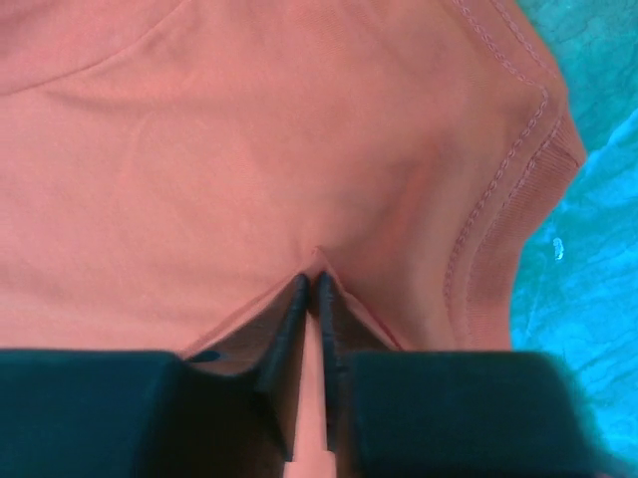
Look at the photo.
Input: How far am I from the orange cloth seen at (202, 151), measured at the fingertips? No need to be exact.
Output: 6 centimetres
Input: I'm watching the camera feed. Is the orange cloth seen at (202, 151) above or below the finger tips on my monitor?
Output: above
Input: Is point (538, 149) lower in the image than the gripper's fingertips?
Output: no
